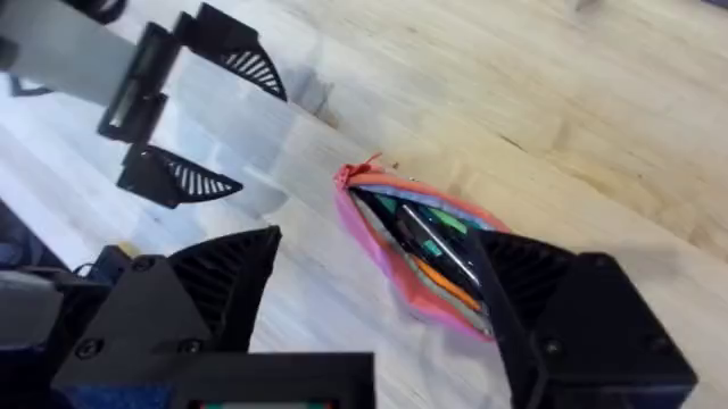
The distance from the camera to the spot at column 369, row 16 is 19.7 inches.
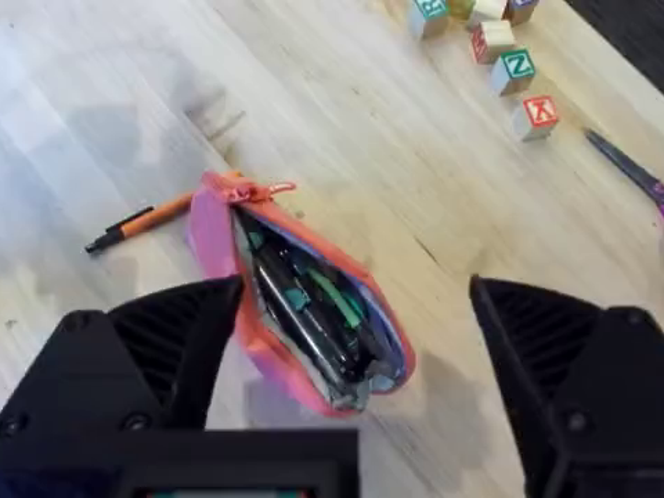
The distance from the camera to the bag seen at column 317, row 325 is 16.0 inches.
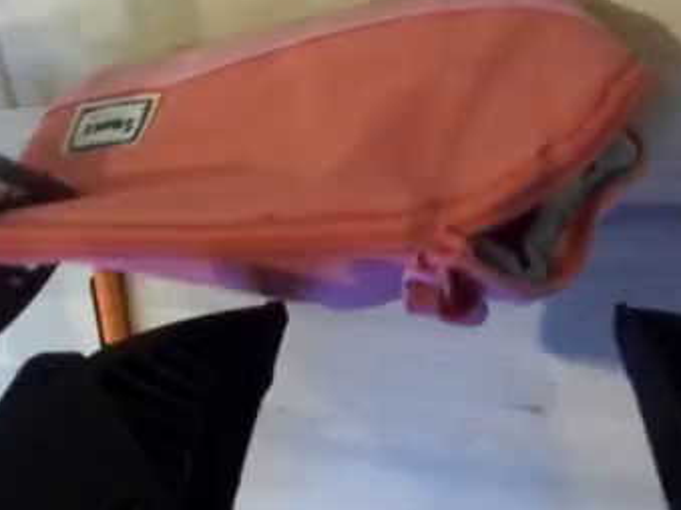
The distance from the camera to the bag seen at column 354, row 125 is 7.7 inches.
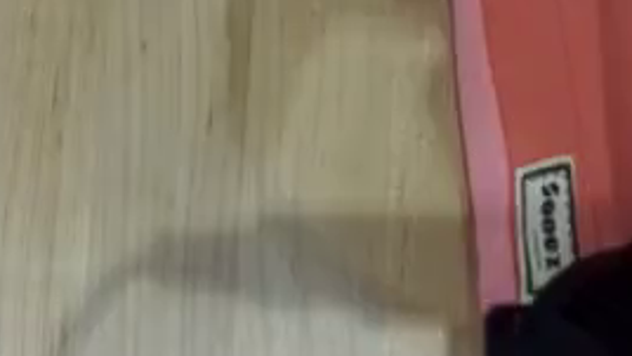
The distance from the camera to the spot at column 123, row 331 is 10.8 inches.
